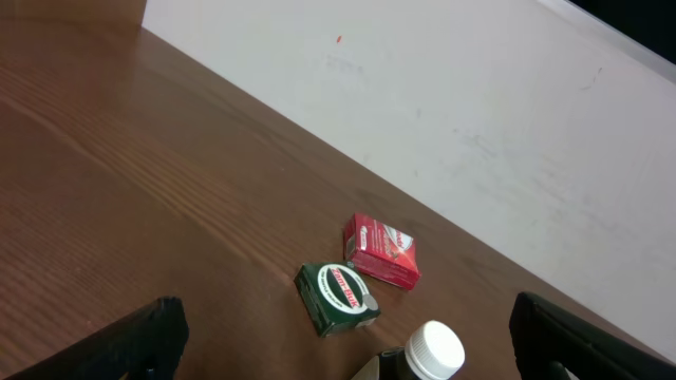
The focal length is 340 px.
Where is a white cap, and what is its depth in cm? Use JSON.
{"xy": [435, 352], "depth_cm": 19.2}
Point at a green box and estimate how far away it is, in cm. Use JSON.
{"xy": [341, 304], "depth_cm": 30.2}
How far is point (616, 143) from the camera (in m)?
0.516
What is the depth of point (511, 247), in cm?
62.5
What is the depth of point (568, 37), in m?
0.482
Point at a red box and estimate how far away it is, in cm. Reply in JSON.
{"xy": [378, 247], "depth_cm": 38.4}
